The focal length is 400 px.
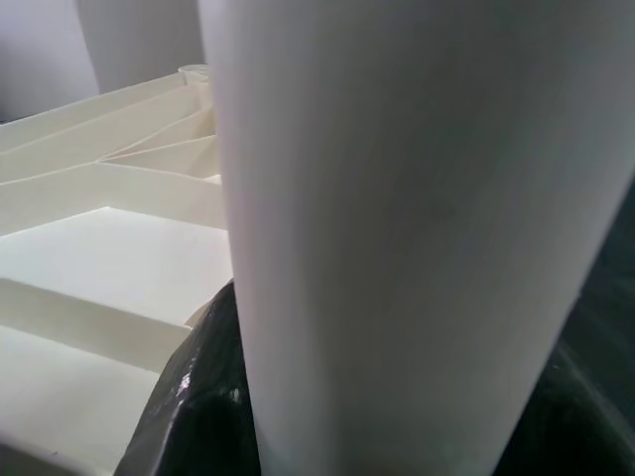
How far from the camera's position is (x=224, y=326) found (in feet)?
0.204

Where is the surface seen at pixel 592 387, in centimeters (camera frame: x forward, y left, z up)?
(5.7, -4.0, -2.2)

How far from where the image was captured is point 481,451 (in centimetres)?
5.7

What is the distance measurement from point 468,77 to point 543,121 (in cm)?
1.0

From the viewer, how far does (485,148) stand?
44 mm

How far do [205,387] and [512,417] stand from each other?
0.145ft

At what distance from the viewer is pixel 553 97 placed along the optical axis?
0.140ft

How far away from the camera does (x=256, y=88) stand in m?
0.047

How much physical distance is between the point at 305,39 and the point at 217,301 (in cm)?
4.3

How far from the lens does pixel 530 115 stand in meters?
0.043

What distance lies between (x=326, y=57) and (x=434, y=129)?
14mm

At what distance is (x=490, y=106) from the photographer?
0.043 metres

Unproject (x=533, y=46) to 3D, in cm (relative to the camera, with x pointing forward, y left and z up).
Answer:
(4.0, -2.2, 1.9)

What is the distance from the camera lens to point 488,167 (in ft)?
0.149

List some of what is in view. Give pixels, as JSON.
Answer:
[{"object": "leg", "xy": [417, 227]}]
